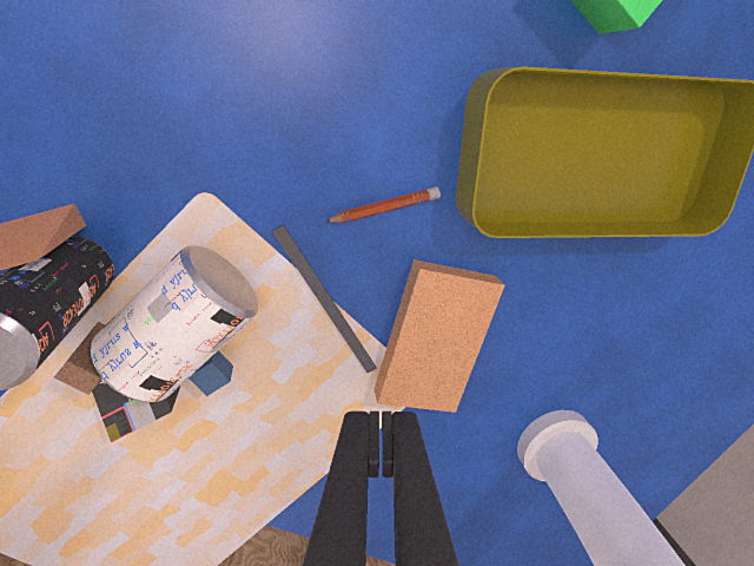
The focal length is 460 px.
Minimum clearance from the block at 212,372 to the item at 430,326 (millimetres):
139
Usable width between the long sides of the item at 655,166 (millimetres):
124
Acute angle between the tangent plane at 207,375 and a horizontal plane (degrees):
0
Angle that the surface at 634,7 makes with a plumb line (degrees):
89
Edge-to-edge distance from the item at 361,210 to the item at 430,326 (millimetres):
51
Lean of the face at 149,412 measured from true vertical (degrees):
55
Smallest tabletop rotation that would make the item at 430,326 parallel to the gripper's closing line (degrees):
75
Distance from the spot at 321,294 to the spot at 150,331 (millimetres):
142
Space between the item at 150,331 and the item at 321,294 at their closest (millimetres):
40
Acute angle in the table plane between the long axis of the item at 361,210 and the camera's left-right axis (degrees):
12
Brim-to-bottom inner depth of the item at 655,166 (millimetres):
40
